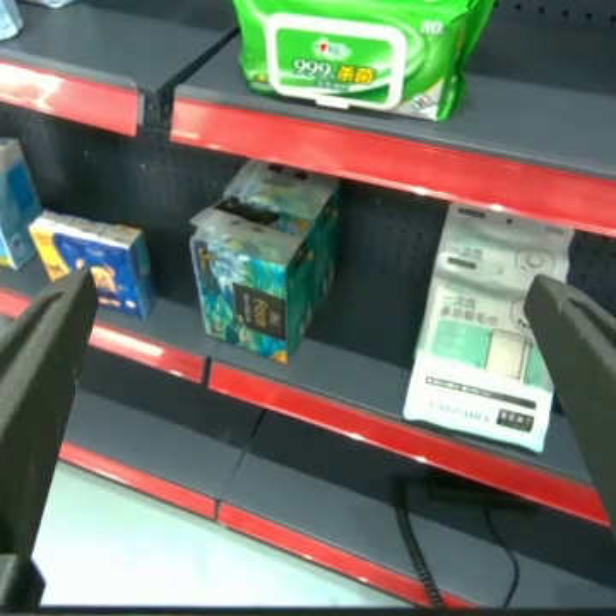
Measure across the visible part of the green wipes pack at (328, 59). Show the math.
True span: about 18.4 cm
Opposite edges: (240, 59), (467, 59)
Apparent span = 467 - 240 = 227 px
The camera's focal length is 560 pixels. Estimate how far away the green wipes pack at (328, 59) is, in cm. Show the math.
Distance = focal length * true span / apparent span = 560 * 18.4 / 227 = 45.4 cm
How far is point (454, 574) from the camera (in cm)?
92.1
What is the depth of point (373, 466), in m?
1.029
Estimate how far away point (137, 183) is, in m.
0.888
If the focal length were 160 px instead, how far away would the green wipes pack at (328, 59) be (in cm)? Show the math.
Distance = focal length * true span / apparent span = 160 * 18.4 / 227 = 13.0 cm
